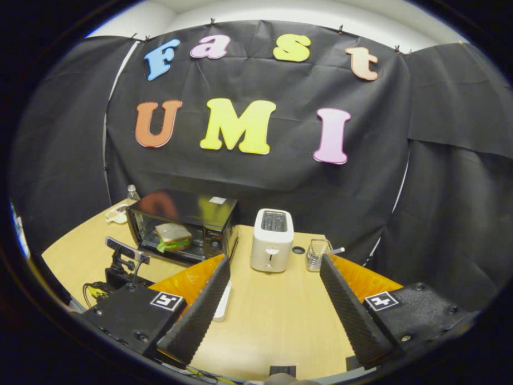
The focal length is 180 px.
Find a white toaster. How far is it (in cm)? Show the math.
Location: (273, 230)
Endpoints: (253, 239), (292, 242)
Size in the image = √((292 − 253)² + (242 − 239)²) = 39 px
Real size ≈ 11.6 cm
Depth = focal length × real size ÷ size in the image = 180 × 11.6 ÷ 39 = 53.5 cm
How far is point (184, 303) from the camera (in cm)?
6.4
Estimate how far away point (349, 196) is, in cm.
83.0
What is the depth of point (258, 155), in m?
0.82
